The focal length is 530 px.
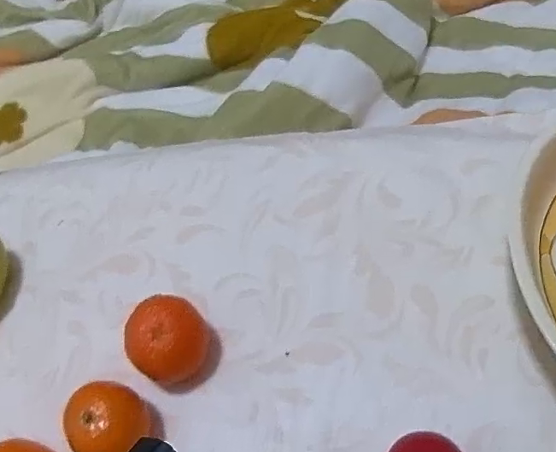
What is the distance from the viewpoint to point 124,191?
296 mm

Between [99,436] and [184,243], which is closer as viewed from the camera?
[99,436]

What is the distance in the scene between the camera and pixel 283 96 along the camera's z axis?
1.645 feet

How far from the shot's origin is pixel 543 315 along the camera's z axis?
169 mm

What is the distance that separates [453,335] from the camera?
8.19 inches

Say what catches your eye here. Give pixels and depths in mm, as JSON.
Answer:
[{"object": "white cloth", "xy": [322, 250], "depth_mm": 246}]

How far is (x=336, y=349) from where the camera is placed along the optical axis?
8.44 inches

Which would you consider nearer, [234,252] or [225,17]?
[234,252]

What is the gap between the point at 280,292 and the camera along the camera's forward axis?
9.29 inches

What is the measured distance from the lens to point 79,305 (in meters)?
0.253

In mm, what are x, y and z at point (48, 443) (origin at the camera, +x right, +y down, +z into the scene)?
(-111, 93, 211)

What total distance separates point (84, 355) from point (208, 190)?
10.8cm

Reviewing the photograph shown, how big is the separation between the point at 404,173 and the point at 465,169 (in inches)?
1.29

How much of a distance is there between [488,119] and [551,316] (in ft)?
0.597

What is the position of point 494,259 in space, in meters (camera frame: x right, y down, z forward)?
(0.099, 0.014, 0.227)

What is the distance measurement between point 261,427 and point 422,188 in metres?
0.141

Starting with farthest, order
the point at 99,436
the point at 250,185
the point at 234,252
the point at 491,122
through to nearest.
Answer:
1. the point at 491,122
2. the point at 250,185
3. the point at 234,252
4. the point at 99,436

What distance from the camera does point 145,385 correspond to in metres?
0.220
